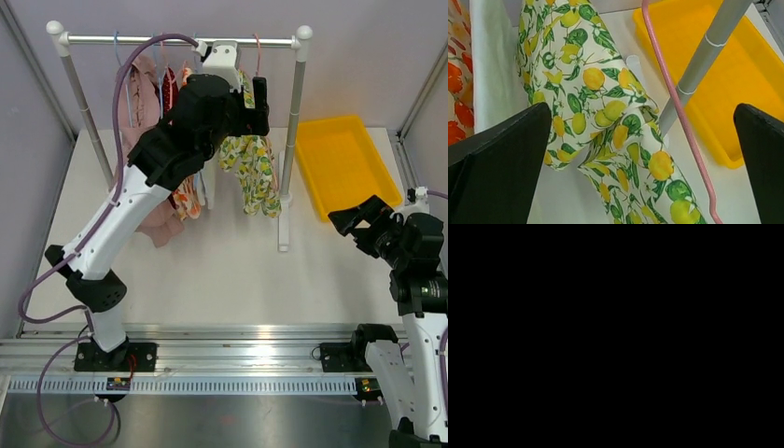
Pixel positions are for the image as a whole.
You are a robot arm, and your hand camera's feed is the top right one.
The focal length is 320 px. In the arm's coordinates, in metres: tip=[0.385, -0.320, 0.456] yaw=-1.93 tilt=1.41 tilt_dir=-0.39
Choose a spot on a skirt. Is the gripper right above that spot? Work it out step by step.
Skirt: at (592, 85)
Going straight down, the gripper lands at: (604, 192)
Error right in the picture ≈ -0.026 m
Error up in the picture ≈ 0.066 m
Picture right, in the arm's axes = (cos(yaw), sin(yaw)) = (cos(-1.93), sin(-1.93)) = (-0.352, -0.936)
Picture up, in the arm's axes = (-sin(yaw), cos(yaw)) = (0.936, -0.352)
Move = error right × picture right + error up × picture up = -0.026 × (-0.352, -0.936) + 0.066 × (0.936, -0.352) = (0.071, 0.001) m
New position = tip + move = (0.385, -0.320) + (0.071, 0.001) = (0.456, -0.319) m
Length of the move = √(0.071² + 0.001²) = 0.071 m
Lined up (within 0.02 m)? 0.071 ≥ 0.02, so no
